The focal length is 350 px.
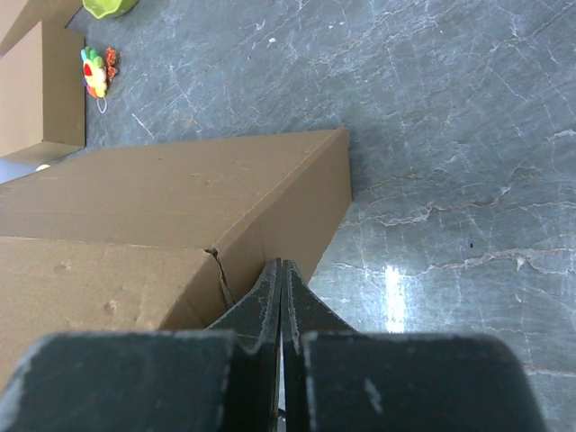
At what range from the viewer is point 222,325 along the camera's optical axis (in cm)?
8.2

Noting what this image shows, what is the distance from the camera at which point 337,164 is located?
0.249 metres

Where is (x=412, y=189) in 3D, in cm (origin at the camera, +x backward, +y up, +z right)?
(-25.5, 2.0, 9.2)

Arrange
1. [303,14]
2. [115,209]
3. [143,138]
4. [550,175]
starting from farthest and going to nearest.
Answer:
1. [143,138]
2. [303,14]
3. [550,175]
4. [115,209]

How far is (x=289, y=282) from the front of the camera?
4.44 inches

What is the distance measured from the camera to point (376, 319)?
27.3 cm

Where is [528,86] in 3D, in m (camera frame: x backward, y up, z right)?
(-0.211, 0.079, 0.147)

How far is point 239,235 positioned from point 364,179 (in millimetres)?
171

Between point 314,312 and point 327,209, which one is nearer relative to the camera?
point 314,312

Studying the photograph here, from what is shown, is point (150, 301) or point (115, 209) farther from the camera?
point (115, 209)

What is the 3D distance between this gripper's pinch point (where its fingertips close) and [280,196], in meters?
0.032

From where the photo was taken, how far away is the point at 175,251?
11.8 cm

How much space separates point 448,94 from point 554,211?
0.326 feet

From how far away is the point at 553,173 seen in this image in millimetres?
204

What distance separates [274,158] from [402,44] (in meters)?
0.140

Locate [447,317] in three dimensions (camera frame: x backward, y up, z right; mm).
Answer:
(-241, -69, 111)

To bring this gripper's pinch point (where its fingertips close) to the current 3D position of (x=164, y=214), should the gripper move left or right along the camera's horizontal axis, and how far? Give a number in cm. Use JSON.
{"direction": "left", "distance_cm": 5.0}

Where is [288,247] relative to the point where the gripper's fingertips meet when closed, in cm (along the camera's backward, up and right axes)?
(-2.2, 0.6, 0.3)

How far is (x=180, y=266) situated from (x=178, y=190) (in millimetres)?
77

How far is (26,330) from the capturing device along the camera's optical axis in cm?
10.2

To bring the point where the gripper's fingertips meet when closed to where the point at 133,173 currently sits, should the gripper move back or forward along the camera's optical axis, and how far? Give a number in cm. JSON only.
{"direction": "forward", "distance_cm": 7.9}

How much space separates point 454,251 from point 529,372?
0.273ft

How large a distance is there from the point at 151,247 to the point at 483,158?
0.686ft

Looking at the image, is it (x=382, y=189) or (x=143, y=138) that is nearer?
(x=382, y=189)

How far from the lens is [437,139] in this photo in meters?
0.244

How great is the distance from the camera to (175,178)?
200mm

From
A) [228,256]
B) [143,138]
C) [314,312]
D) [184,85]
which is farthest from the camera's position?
[143,138]
